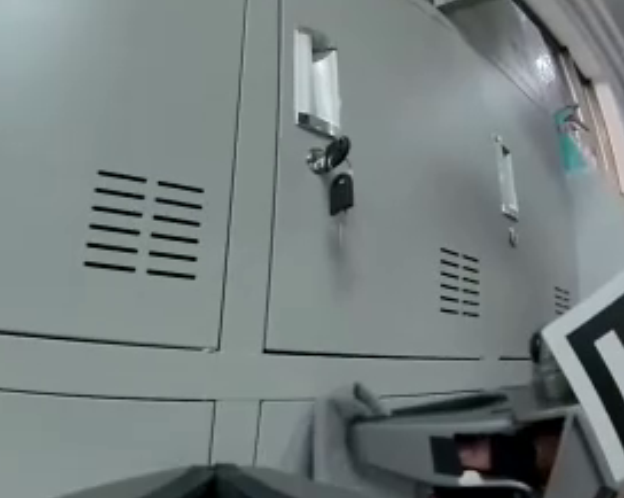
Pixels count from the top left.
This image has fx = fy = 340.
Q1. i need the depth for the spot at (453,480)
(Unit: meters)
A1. The camera is 0.149 meters from the spot at (453,480).

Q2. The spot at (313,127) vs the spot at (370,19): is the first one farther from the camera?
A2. No

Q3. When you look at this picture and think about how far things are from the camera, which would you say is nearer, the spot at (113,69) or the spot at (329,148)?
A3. The closer one is the spot at (113,69).

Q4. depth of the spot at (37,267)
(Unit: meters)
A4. It's about 0.147 meters away.

